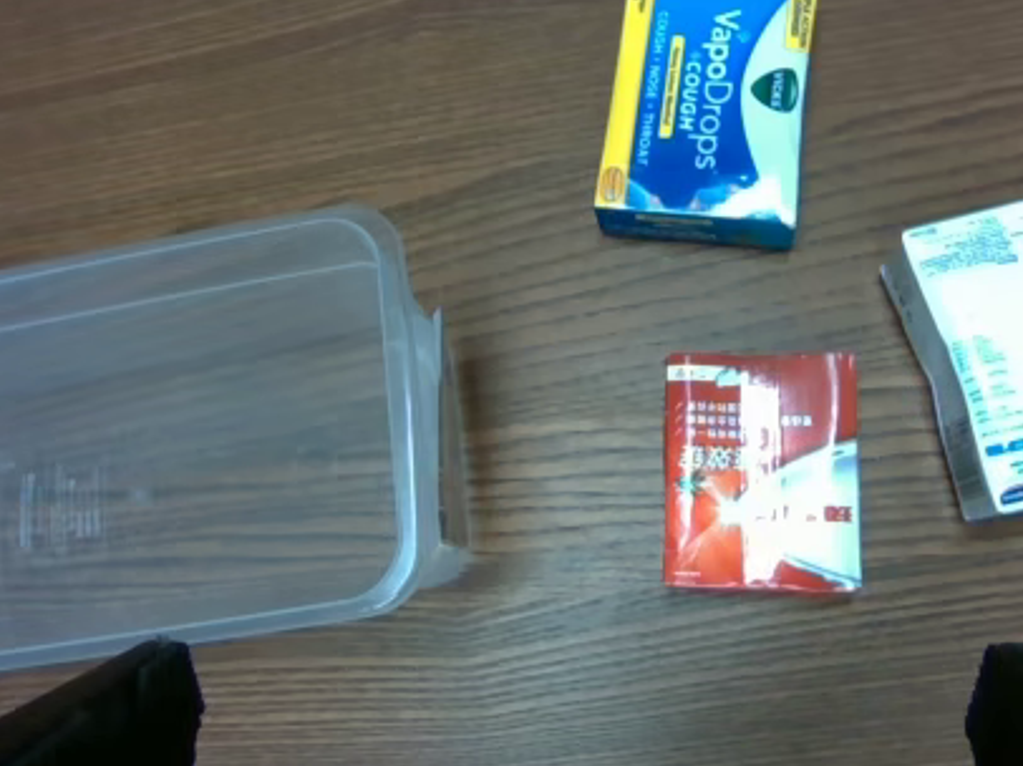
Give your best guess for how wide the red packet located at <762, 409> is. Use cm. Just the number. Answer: 6.7
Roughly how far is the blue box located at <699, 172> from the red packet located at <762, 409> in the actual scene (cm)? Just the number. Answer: 10.0
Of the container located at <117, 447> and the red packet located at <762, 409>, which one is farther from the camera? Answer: container
